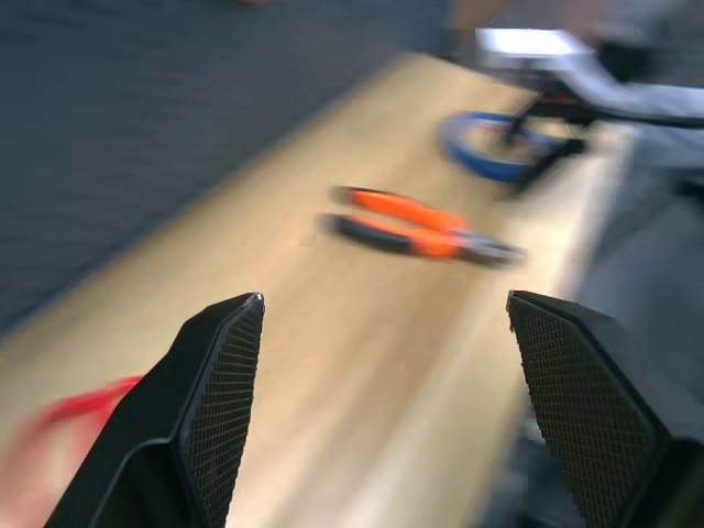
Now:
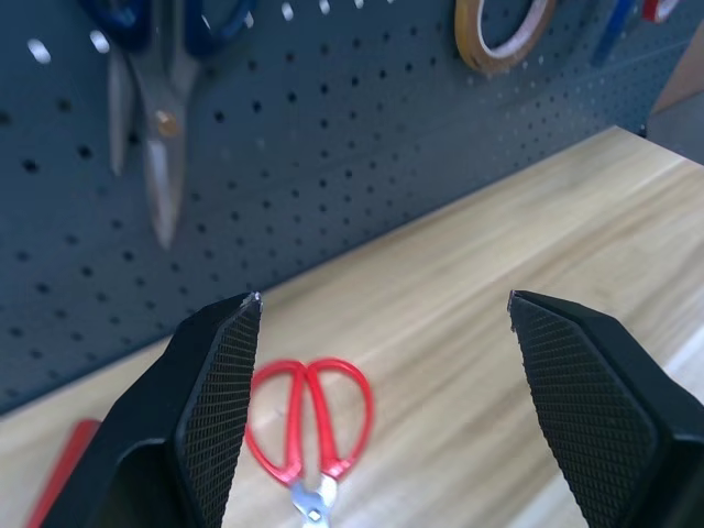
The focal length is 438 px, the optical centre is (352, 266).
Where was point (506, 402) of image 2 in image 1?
[353, 361]
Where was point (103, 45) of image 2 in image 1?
out of view
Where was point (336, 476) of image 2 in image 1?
hidden
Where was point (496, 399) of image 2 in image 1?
[343, 362]
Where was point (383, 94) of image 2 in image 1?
[123, 39]
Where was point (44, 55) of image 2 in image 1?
out of view
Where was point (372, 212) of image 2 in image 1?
[169, 188]
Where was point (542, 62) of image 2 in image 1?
out of view
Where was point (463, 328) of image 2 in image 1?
[298, 294]
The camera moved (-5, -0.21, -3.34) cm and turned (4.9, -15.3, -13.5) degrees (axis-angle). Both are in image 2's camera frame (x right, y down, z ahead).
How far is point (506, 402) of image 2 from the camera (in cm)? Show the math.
Same point in image 1: (353, 361)
Lens distortion: small
Without the rotation = (353, 361) rotated by (-4.9, 15.3, 13.5) degrees = (445, 416)
Shift in x = 445 − 506 = -61 px
Pixels from centre = 445 − 352 = 93 px
Depth = (focal length × move right − pixels from centre × move ahead) / shift = (438 × (-5) − 93 × (-3.34)) / (-61) = (-2190 − (-310.62)) / (-61) = -1879.38 / (-61) = 30.8 cm
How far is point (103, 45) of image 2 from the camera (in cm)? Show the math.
Same point in image 1: out of view, so can't triangulate
Depth by eye ≈ 18.8 cm
